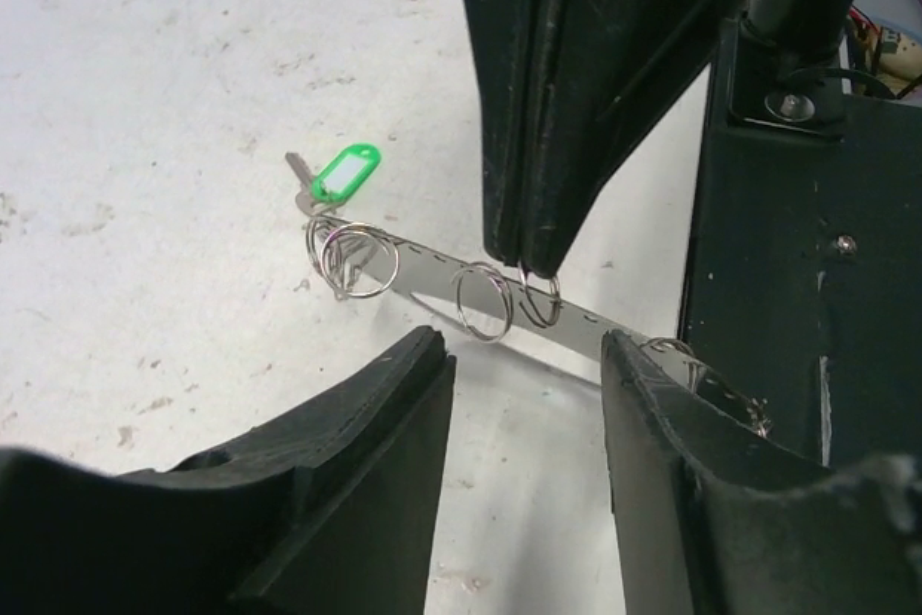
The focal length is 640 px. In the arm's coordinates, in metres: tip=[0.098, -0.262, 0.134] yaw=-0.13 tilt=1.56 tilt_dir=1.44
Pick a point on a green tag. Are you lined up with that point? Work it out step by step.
Green tag: at (351, 168)
Going straight down, the gripper lands at: (513, 515)
Error right in the image ≈ -0.098 m
Error up in the image ≈ 0.185 m
Image right, in the arm's axes = (cos(yaw), sin(yaw)) = (cos(-0.13), sin(-0.13)) = (0.992, -0.130)
Image up, in the arm's axes = (-sin(yaw), cos(yaw)) = (0.130, 0.992)
Move = error right · image right + error up · image up = -0.098 · (0.992, -0.130) + 0.185 · (0.130, 0.992) = (-0.073, 0.196) m
Target = tip + move = (0.098, -0.262) + (-0.073, 0.196) = (0.025, -0.066) m
Distance to move = √((-0.073)² + 0.196²) = 0.209 m
Lined up (within 0.02 m)? 0.209 ≥ 0.02, so no
